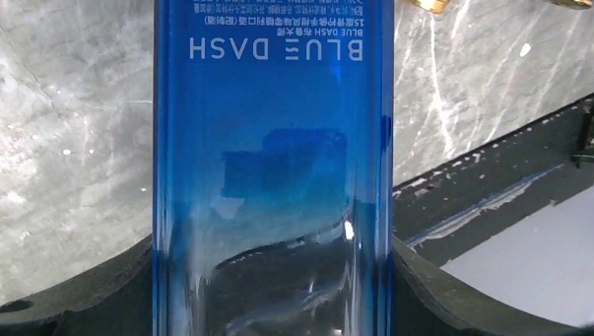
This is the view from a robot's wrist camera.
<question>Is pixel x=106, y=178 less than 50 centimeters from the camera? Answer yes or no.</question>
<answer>yes</answer>
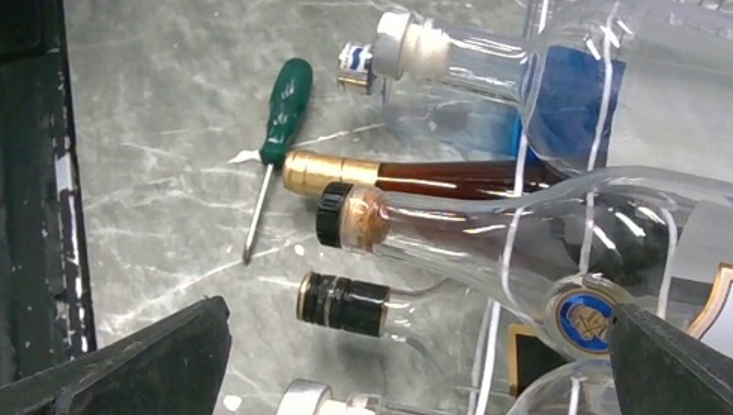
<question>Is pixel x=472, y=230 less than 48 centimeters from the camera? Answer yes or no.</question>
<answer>yes</answer>
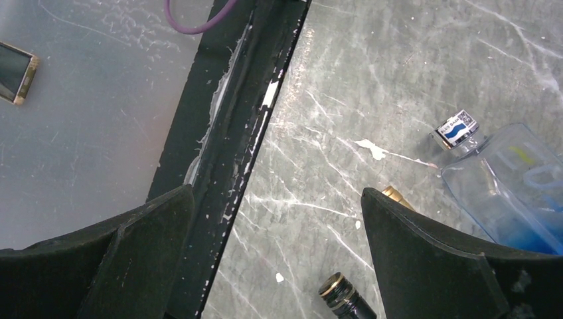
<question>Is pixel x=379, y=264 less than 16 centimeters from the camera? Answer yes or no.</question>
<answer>yes</answer>
